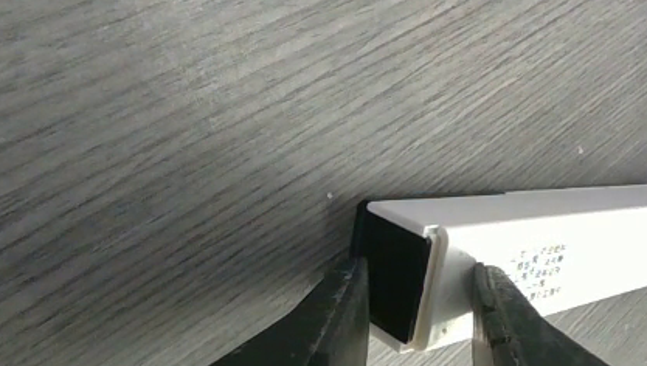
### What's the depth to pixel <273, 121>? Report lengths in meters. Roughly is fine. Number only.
0.13

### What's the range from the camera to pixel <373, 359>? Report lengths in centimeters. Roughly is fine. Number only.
17

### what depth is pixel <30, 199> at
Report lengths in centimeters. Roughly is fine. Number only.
11

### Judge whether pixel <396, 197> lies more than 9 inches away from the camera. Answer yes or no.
No

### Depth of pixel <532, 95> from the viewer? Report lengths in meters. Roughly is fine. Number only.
0.18

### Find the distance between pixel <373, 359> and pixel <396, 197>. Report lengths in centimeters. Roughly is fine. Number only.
4

